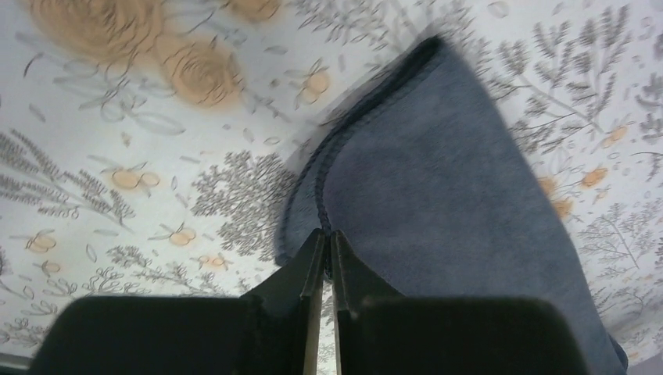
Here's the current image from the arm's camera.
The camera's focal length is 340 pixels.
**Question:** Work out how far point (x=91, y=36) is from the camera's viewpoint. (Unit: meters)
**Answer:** 0.127 meters

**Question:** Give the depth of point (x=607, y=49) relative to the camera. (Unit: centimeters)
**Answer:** 18.8 centimeters

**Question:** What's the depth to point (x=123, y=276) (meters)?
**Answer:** 0.204 meters

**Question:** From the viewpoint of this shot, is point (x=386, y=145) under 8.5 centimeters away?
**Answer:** no

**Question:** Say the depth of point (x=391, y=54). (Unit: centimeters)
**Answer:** 15.9 centimeters

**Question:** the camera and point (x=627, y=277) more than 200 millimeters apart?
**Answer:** yes

